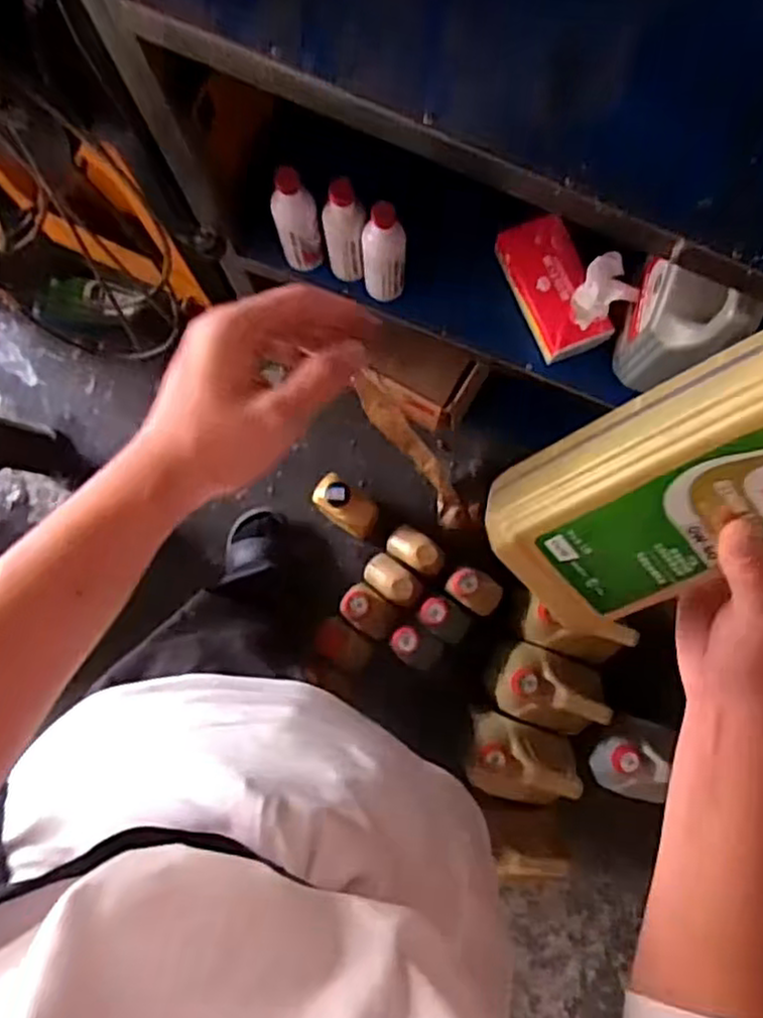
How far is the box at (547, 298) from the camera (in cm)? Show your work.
Endpoints: (520, 223), (582, 352)
True size ~ 19.2 cm
Size in the image = sqrt((582 - 520)**2 + (352 - 223)**2) = 143 px
Focal length ~ 720 px
Distance = focal length * true size / size in the image = 720 * 19.2 / 143 = 96.7 cm
